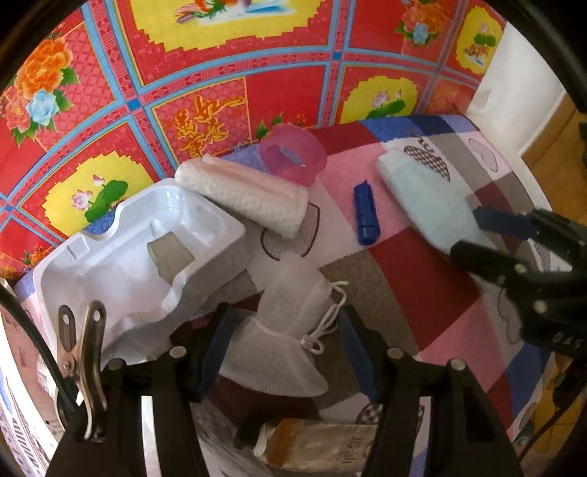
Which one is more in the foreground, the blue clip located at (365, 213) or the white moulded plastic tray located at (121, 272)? the white moulded plastic tray
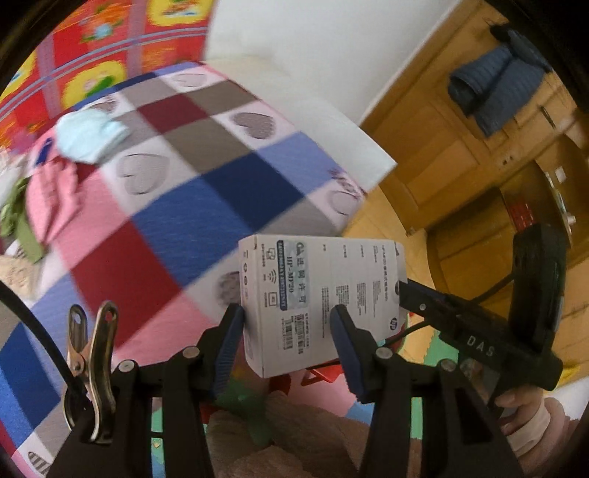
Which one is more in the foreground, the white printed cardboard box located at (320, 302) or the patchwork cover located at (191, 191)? the white printed cardboard box
